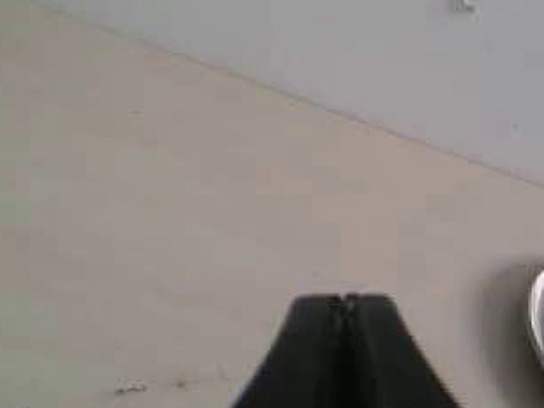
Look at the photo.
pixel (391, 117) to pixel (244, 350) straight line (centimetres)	32.2
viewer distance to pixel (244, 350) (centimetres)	43.0
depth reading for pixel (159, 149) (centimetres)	55.8
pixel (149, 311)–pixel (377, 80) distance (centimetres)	32.3
